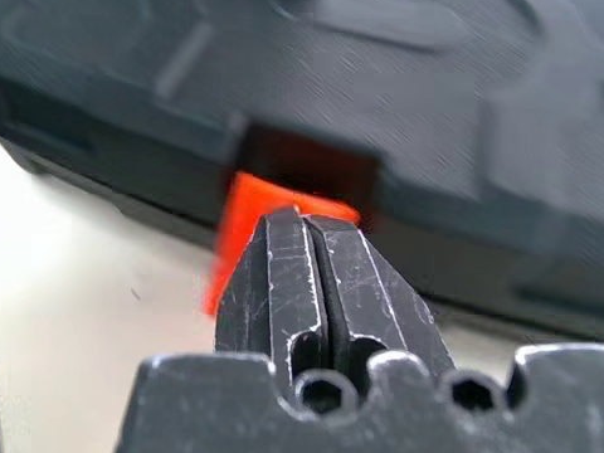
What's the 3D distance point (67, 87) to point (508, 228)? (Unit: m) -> 0.120 m
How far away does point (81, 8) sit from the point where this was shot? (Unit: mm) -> 143 mm
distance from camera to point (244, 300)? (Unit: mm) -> 70 mm
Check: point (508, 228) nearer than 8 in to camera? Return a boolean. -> True
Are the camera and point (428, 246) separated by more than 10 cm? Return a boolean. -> True
